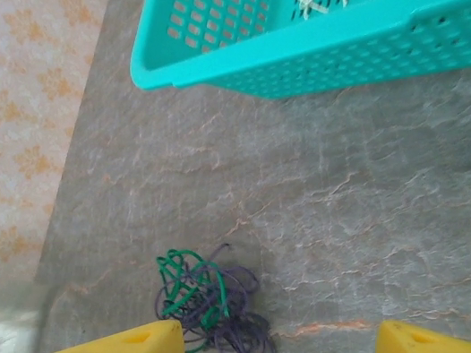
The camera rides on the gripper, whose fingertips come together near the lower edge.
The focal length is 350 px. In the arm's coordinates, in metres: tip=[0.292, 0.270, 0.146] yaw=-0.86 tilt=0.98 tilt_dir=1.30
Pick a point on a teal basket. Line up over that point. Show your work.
Teal basket: at (245, 42)
Where the gripper would land: (431, 324)
Offset right in the picture ≈ -0.034 m
Offset up in the picture ≈ 0.129 m
Picture right, in the arm's axes = (cos(yaw), sin(yaw)) = (cos(-0.86), sin(-0.86)) = (0.652, -0.758)
Picture up, in the arm's axes = (-sin(yaw), cos(yaw)) = (0.758, 0.652)
Move = offset right × picture right + offset up × picture up = -0.034 × (0.652, -0.758) + 0.129 × (0.758, 0.652) = (0.076, 0.110) m
Target = tip + move = (0.292, 0.270) + (0.076, 0.110) = (0.368, 0.380) m
Distance to move = √(0.076² + 0.110²) = 0.134 m
Lined up already (within 0.02 m)? 0.134 ≥ 0.02, so no
